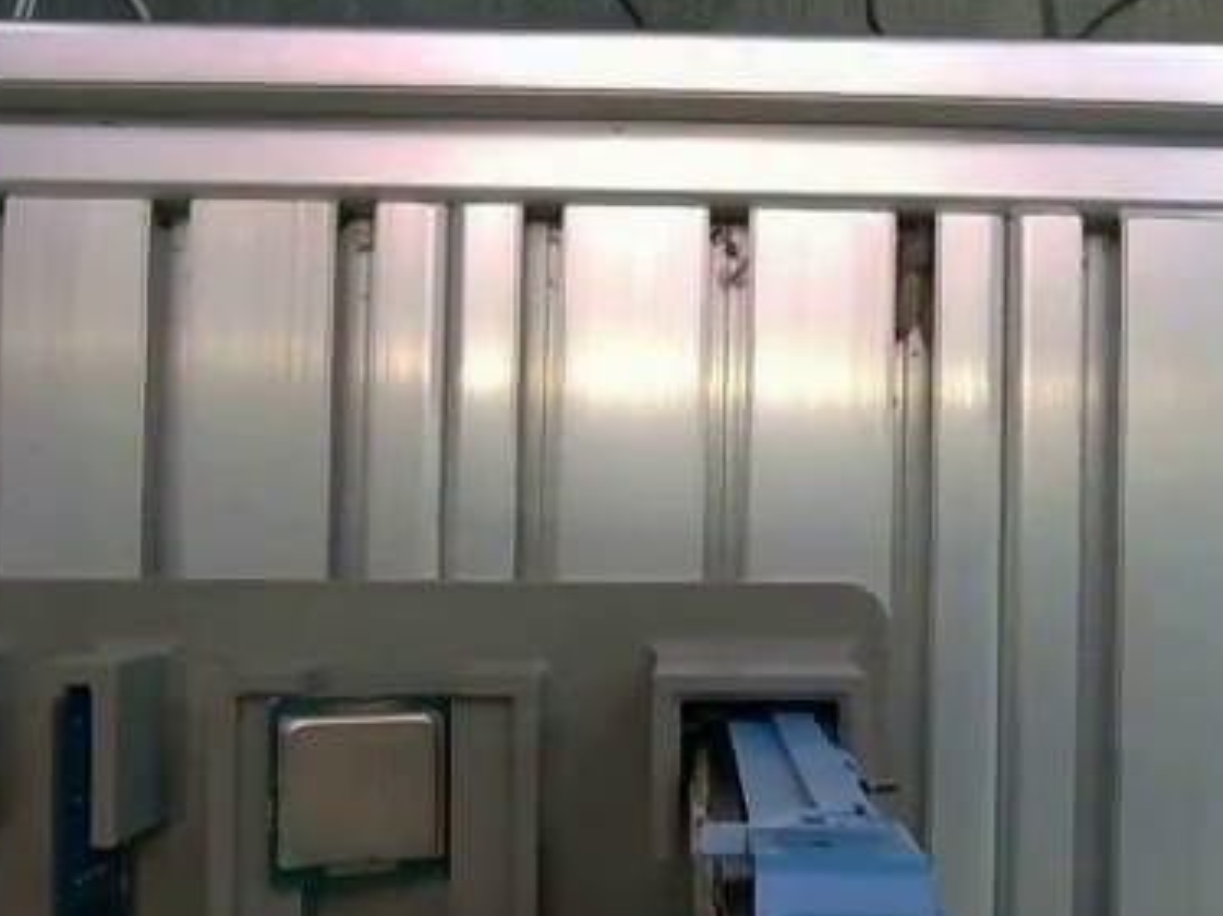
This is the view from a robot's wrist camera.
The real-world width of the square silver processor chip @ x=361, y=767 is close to 3.2 centimetres.
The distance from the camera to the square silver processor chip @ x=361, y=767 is 25.6 centimetres.
